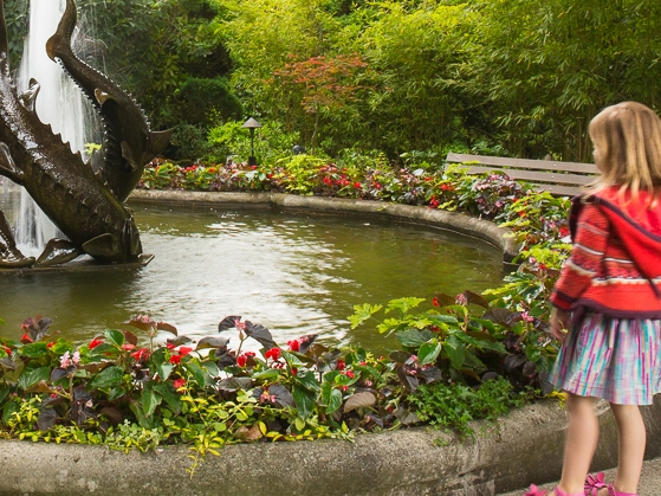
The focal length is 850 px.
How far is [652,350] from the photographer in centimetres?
295

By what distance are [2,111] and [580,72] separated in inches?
255

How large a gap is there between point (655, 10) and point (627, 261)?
23.0 feet

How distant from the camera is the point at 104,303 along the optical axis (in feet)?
17.4

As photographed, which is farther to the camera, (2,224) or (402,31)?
(402,31)

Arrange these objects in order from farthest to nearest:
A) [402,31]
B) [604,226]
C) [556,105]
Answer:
[402,31] → [556,105] → [604,226]

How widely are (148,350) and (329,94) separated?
11636mm

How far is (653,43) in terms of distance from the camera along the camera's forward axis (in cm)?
922

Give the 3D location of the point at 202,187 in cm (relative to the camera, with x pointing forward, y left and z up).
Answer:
(1036, 158, 75)

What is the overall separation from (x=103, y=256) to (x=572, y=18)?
19.9 ft

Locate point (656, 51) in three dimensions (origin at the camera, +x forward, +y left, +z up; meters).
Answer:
(9.25, -3.43, 2.09)

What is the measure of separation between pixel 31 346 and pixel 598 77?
26.7ft

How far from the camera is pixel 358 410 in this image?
10.5ft

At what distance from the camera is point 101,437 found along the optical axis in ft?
9.37

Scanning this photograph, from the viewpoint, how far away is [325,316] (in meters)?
5.13

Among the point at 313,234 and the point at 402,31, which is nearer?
the point at 313,234

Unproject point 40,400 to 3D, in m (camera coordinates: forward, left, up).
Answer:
(2.99, 1.04, -0.55)

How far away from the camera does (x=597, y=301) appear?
290 centimetres

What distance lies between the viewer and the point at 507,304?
429cm

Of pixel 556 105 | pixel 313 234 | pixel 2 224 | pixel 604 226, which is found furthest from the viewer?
pixel 556 105

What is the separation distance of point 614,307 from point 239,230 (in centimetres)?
576

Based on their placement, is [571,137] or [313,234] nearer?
[313,234]

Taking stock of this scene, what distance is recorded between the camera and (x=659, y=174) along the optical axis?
2883mm
